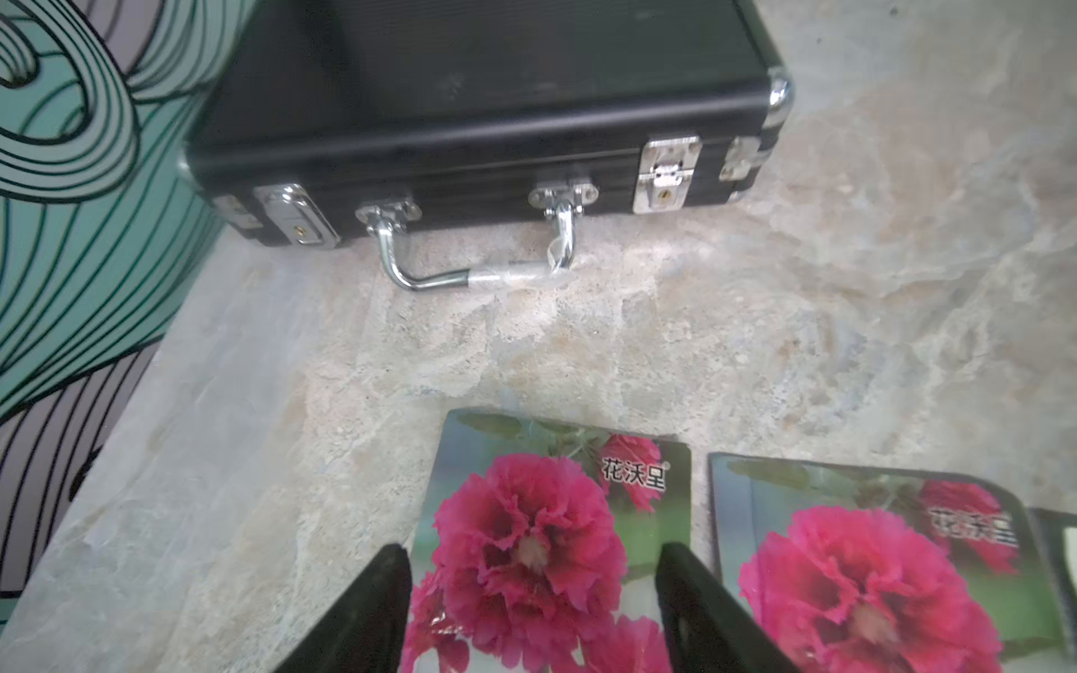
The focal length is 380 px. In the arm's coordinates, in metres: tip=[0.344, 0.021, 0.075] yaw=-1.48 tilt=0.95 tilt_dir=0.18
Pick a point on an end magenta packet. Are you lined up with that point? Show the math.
End magenta packet: pixel (554, 512)
Where the gripper would land if lowered straight down: (550, 555)
Offset right in the picture ≈ 0.002 m
Offset up in the picture ≈ 0.015 m
Picture right, in the arm's axes = (cos(yaw), sin(yaw)) = (cos(-1.48), sin(-1.48)) = (0.091, -0.996)
Picture up, in the arm's axes = (-sin(yaw), cos(yaw)) = (0.996, 0.091)
Move = offset right * picture right + offset up * picture up = 0.002 * (0.091, -0.996) + 0.015 * (0.996, 0.091) = (0.015, -0.001) m
Target = tip + move = (0.344, 0.021) + (0.015, -0.001) = (0.359, 0.020) m
Distance to move = sqrt(0.015^2 + (-0.001)^2) = 0.015 m
Lined up (within 0.02 m)? 0.015 < 0.02, so yes
